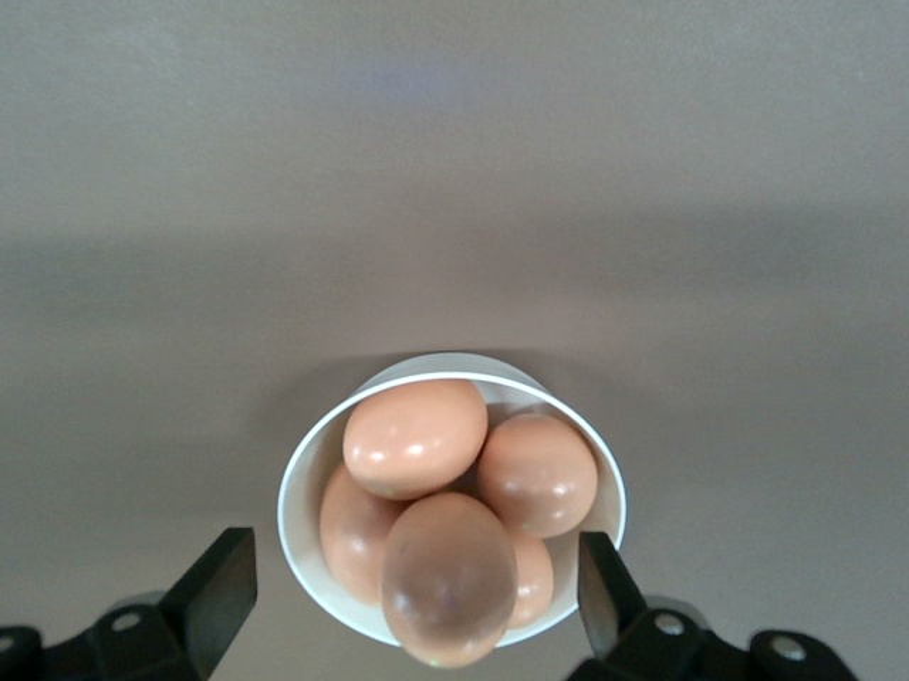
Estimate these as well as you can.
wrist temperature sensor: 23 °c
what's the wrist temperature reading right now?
the wrist temperature sensor reads 23 °c.

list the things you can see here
eggs, a white bowl, black gripper fingers, a grey surface

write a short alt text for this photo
brown eggs in a white bowl between two black gripper fingers.

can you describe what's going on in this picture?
a white bowl holding several brown eggs sits on a plain greyish surface. two black gripper fingers reach in from the bottom corners, one on either side of the bowl.

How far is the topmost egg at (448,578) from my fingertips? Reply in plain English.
Straight-line range from the fingertips to the topmost egg at (448,578): 0.5 inches.

